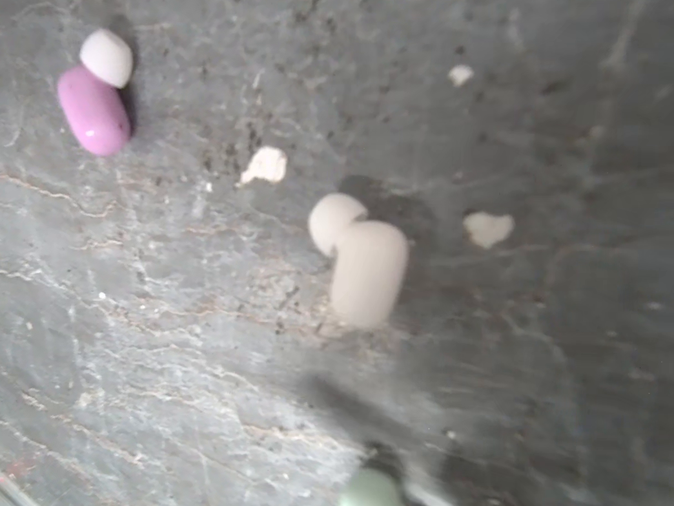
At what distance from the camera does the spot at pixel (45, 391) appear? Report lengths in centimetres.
16.7cm
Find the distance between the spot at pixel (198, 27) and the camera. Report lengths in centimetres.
10.7cm
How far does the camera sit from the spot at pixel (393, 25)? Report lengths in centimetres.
9.1cm
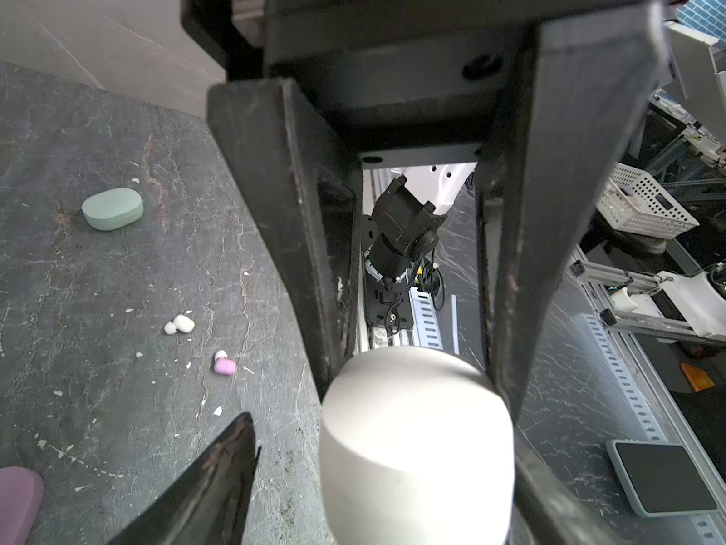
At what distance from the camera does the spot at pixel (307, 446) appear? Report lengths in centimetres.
32.2cm
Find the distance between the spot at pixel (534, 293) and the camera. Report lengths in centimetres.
6.2cm
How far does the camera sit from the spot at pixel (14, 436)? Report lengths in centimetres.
25.6cm
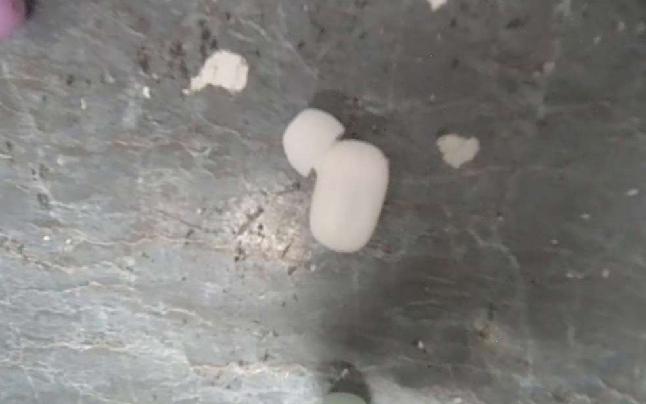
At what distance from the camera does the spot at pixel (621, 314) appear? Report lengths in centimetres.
9.4cm
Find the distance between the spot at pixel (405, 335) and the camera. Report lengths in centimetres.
10.6cm
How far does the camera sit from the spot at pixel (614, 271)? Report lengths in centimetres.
9.2cm
